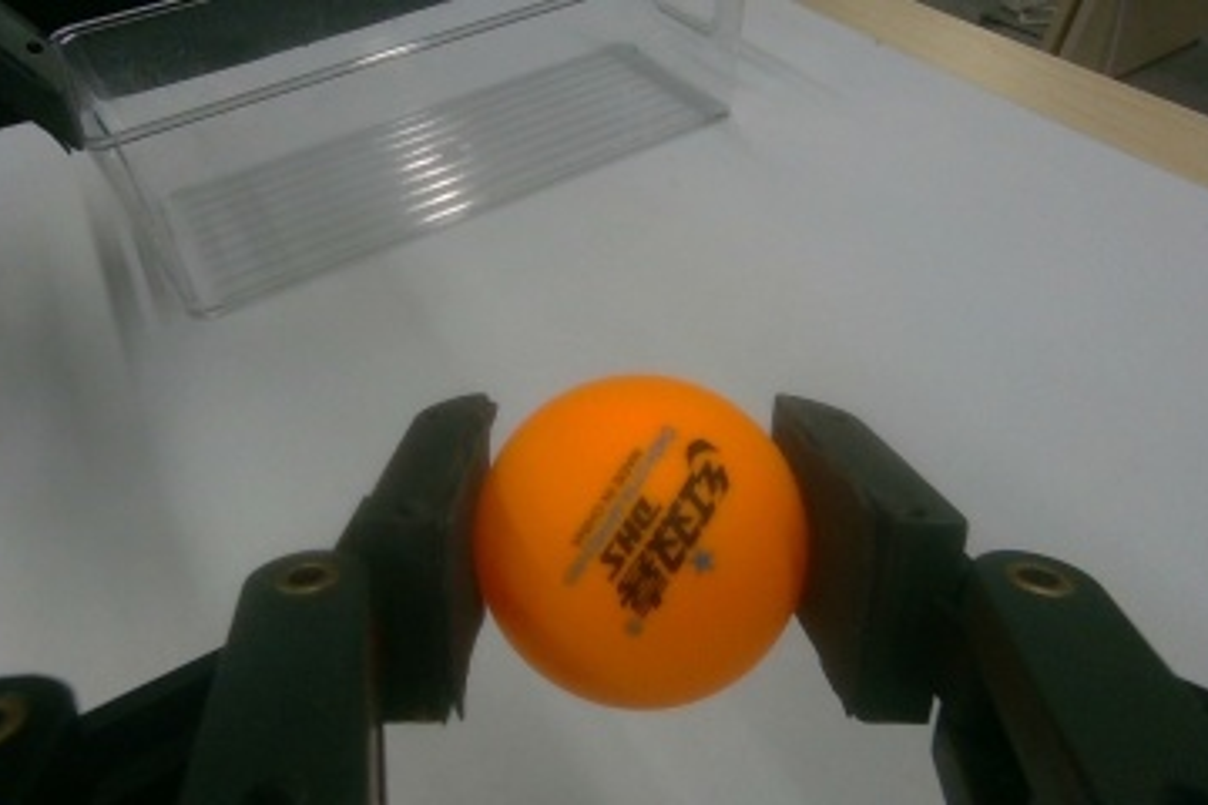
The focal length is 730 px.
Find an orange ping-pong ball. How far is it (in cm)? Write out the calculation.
Pixel: (639, 524)
Edges: (640, 377), (640, 706)
Apparent size = 706 - 377 = 329 px
Physical size ≈ 3.6 cm
Depth = focal length · physical size / apparent size = 730 · 3.6 / 329 = 8.0 cm
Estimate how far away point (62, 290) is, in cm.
28.7
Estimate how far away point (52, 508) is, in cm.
22.1
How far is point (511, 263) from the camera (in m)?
0.282
